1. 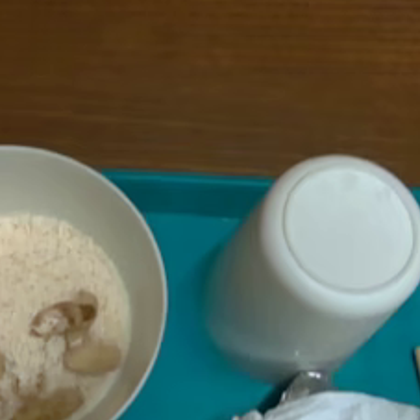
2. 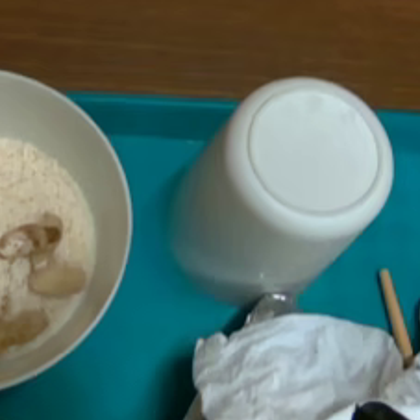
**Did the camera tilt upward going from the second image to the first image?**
Yes.

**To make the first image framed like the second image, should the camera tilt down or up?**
Down.

